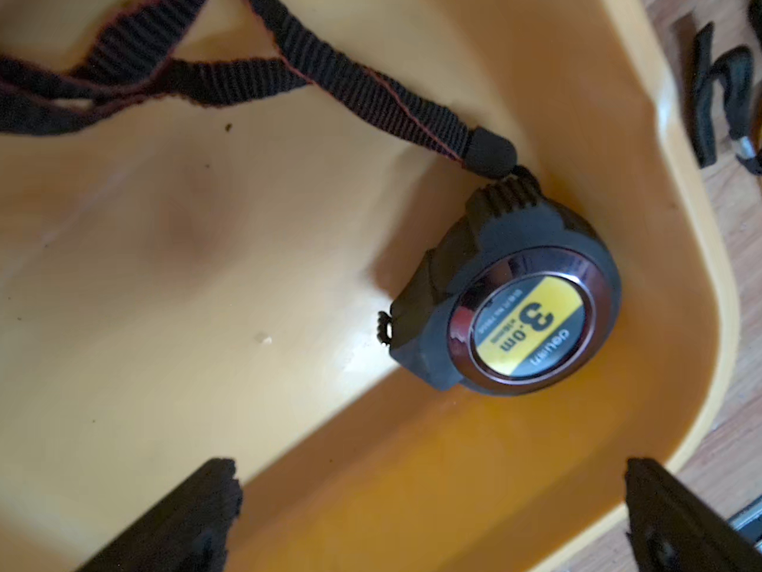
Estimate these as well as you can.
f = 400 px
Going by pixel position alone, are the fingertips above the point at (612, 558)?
yes

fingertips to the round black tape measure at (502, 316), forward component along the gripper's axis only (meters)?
0.033 metres

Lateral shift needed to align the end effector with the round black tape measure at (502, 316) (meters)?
0.024 metres right

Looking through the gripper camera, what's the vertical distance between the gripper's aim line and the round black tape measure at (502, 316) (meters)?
0.021 metres up

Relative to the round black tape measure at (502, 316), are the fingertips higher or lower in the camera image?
lower

